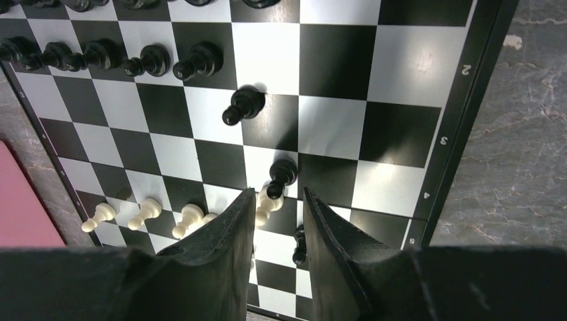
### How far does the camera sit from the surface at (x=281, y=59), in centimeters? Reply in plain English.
The range from the camera to the surface at (x=281, y=59) is 13.1 centimeters.

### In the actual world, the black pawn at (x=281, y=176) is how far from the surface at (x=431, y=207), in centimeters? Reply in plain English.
The Euclidean distance from the black pawn at (x=281, y=176) to the surface at (x=431, y=207) measures 8.1 centimeters.

